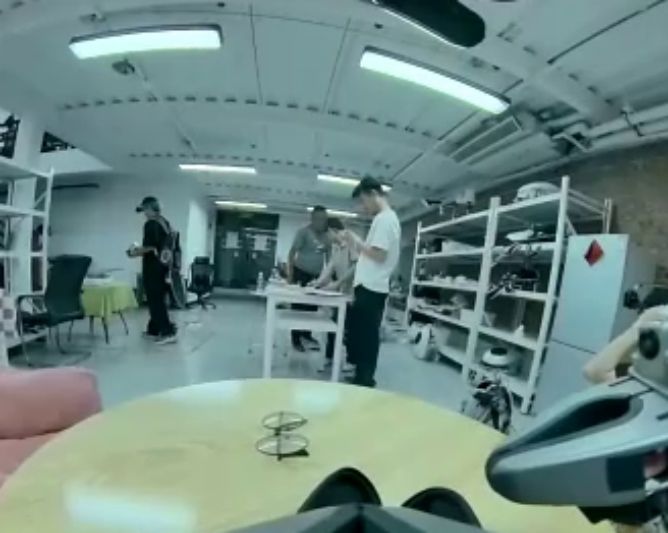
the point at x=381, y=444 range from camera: 0.333m
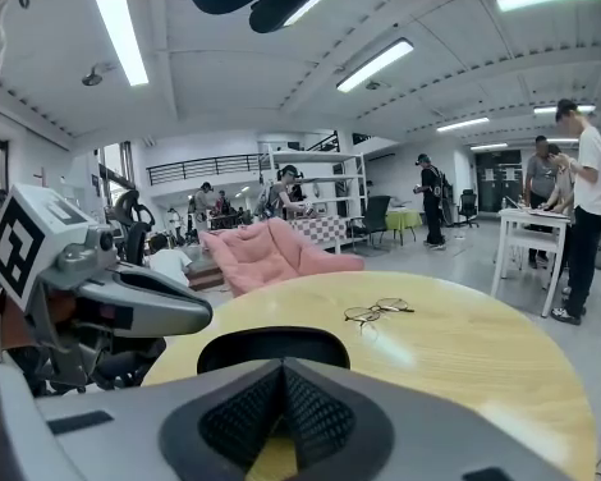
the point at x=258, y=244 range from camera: 1.269m
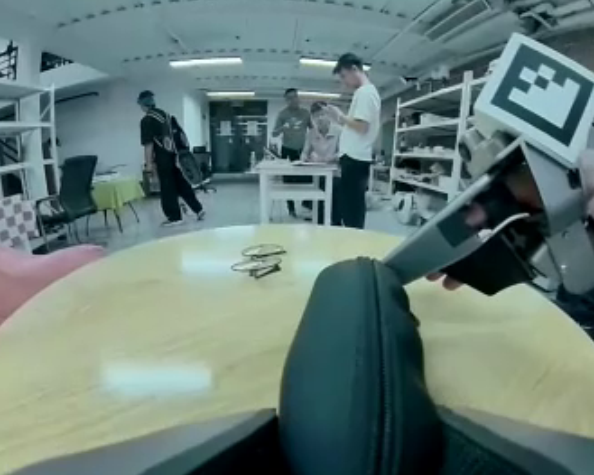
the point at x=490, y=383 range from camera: 0.145m
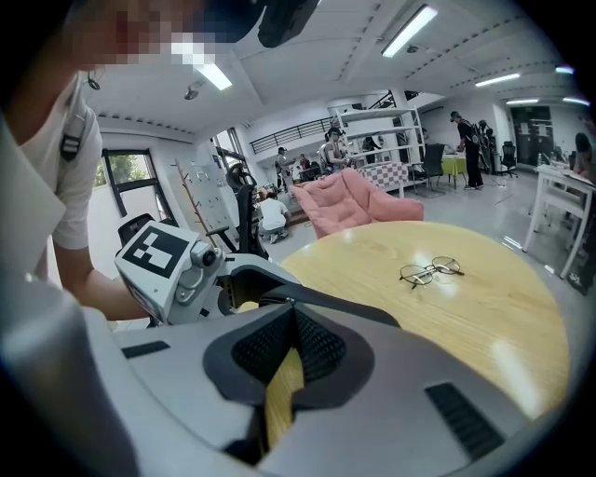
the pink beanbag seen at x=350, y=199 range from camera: 1.122m
